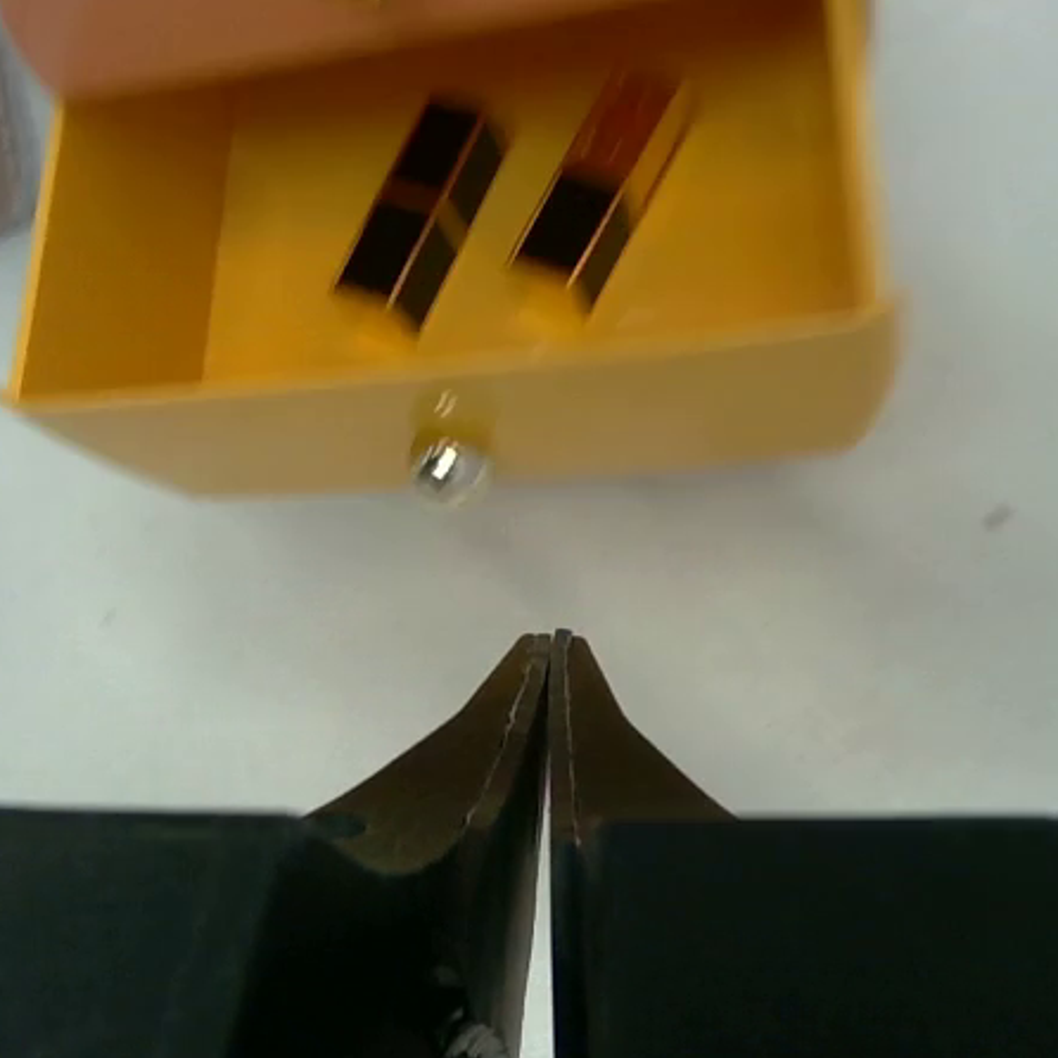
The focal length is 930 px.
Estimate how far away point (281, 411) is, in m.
0.232
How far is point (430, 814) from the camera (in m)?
0.078
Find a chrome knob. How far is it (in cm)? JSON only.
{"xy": [451, 470], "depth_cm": 23.8}
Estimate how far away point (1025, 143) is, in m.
0.374
